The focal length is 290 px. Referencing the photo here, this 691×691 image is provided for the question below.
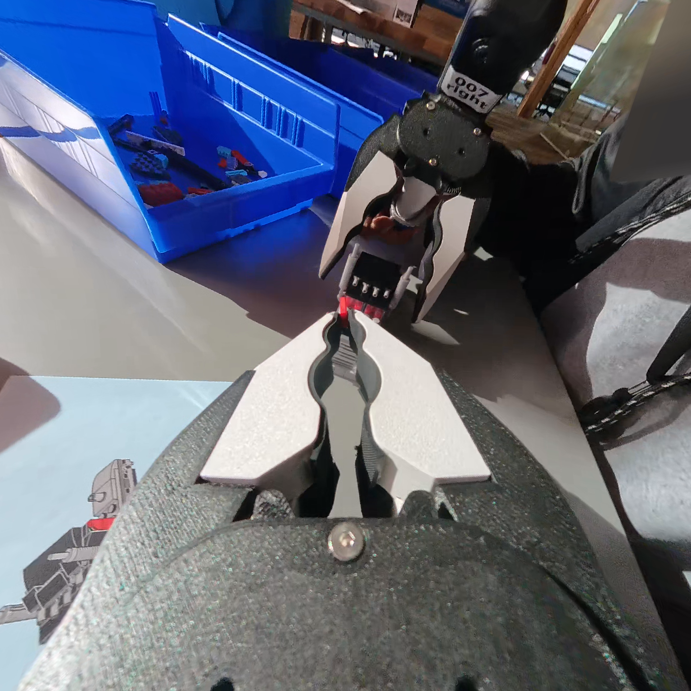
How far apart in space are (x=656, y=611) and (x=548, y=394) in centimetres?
14.0

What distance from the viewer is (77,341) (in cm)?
18.0

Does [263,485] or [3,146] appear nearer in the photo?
[263,485]

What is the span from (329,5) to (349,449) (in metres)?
1.674

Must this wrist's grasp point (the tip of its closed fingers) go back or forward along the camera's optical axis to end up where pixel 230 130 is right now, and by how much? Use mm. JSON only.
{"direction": "forward", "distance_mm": 203}

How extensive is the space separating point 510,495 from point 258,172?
40.7cm

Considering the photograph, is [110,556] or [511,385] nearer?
[110,556]

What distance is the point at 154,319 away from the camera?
203 mm

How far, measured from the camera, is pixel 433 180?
229mm

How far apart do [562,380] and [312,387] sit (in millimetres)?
279

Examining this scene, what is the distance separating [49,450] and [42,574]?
2.10 inches

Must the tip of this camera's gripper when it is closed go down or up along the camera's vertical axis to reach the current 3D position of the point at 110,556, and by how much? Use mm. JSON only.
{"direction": "down", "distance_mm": 54}

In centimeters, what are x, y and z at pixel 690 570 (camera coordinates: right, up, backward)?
(21.1, -13.8, -17.7)

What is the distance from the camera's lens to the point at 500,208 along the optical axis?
0.350 m

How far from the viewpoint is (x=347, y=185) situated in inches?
8.54

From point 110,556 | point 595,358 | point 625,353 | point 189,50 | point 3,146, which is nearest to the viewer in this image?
point 110,556

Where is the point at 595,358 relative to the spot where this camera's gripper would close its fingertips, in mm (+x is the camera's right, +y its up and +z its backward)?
(218, -28, -100)

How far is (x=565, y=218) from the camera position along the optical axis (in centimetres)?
34.5

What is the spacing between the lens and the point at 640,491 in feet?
0.653

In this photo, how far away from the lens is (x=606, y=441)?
0.756ft

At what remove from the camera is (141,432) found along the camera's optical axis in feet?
0.516

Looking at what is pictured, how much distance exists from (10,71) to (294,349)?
0.861ft

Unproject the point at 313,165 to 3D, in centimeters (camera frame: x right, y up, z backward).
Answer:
(-3.5, 19.7, -31.7)

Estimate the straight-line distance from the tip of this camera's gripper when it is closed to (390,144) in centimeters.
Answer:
15.5

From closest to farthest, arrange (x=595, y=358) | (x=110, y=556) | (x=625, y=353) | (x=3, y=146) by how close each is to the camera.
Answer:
1. (x=110, y=556)
2. (x=625, y=353)
3. (x=595, y=358)
4. (x=3, y=146)

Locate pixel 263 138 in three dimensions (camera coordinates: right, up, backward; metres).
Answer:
(-0.095, 0.239, -0.333)

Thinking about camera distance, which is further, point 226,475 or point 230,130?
point 230,130
